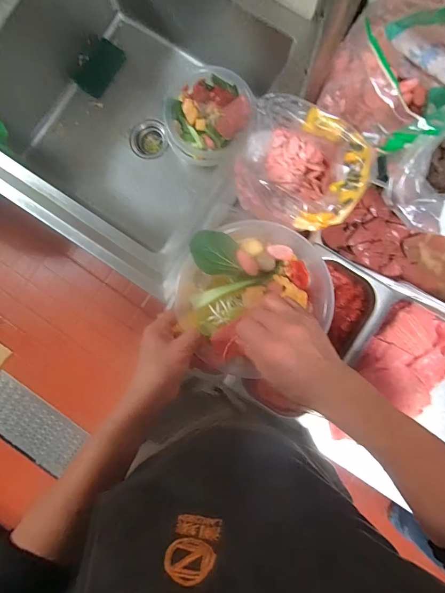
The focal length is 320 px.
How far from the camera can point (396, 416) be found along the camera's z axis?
35.8 centimetres

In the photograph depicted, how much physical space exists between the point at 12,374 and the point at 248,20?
1597 mm

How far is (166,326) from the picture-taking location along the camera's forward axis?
0.450 meters

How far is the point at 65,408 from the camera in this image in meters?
1.509

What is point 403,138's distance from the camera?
1.598ft

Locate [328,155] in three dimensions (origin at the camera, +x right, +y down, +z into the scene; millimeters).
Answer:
(185, -246, 561)

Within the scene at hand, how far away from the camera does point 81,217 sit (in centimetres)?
67.2

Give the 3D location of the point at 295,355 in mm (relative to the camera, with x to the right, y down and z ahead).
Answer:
(73, 59, 321)

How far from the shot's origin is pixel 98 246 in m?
0.668

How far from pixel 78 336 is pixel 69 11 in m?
1.198

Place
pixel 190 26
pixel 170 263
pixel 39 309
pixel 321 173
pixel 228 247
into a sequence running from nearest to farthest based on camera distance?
1. pixel 228 247
2. pixel 321 173
3. pixel 170 263
4. pixel 190 26
5. pixel 39 309

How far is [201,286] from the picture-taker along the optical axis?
1.585 ft

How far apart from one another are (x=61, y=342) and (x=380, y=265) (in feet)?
4.695

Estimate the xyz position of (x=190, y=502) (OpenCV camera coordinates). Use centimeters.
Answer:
(-2.8, 18.0, 28.1)

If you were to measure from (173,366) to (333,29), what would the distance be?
18.47 inches

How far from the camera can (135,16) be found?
91.4 centimetres

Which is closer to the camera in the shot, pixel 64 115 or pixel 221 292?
pixel 221 292

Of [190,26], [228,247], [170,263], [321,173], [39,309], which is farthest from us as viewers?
[39,309]

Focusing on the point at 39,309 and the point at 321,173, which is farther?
the point at 39,309

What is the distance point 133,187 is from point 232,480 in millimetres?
842

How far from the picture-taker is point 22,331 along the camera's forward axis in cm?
150.2

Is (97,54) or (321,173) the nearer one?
(321,173)

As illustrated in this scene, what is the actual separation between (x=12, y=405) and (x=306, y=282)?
157.5 centimetres
